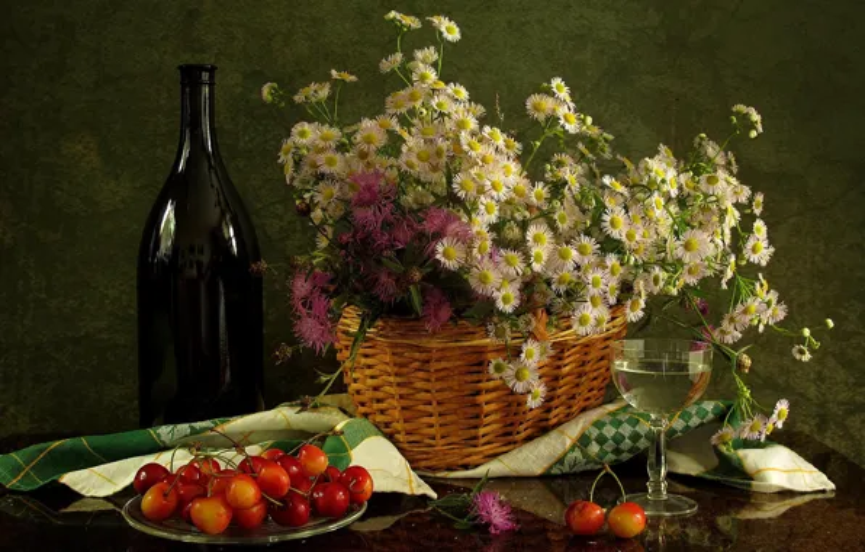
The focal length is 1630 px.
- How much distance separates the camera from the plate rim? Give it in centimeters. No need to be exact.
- 102 cm.
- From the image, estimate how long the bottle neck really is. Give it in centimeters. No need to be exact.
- 7 cm.
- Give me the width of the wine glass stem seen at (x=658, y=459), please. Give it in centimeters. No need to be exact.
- 1 cm.
